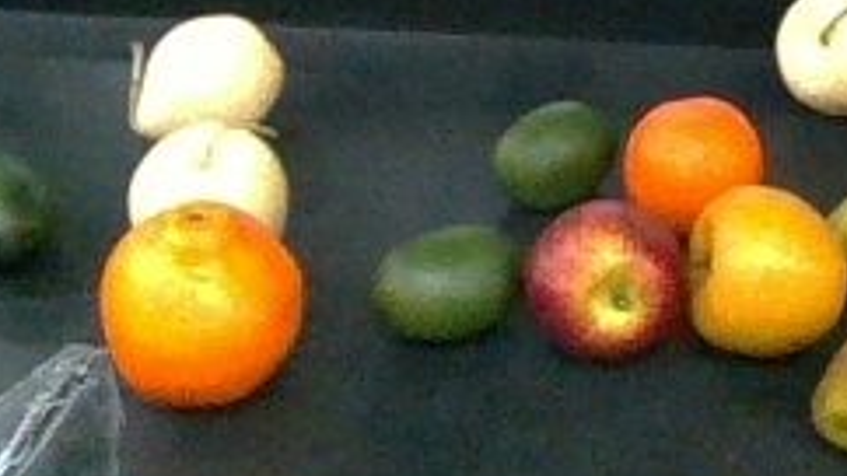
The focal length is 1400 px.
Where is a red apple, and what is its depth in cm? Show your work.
Position in the image: (607, 271)
Endpoints: (526, 280), (684, 280)
Apparent size = 684 - 526 = 158 px
Real size: about 7.9 cm
Depth = focal length * real size / apparent size = 1400 * 7.9 / 158 = 70.0 cm
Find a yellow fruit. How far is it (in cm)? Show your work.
Position in the image: (764, 271)
Endpoints: (768, 187), (768, 358)
Apparent size = 358 - 187 = 171 px
Real size: about 8.7 cm
Depth = focal length * real size / apparent size = 1400 * 8.7 / 171 = 71.2 cm
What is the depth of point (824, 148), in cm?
88.1
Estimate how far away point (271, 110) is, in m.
0.93
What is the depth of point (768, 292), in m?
0.69
